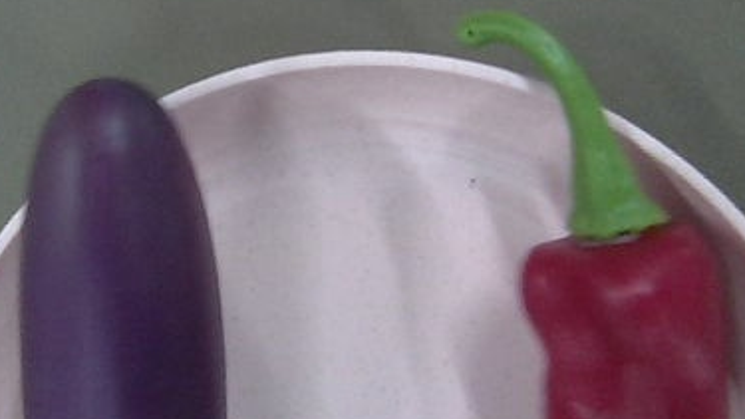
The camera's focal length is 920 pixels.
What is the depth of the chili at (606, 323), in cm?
19.2
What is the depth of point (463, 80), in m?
0.193
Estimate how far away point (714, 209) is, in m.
0.186
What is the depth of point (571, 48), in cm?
21.1
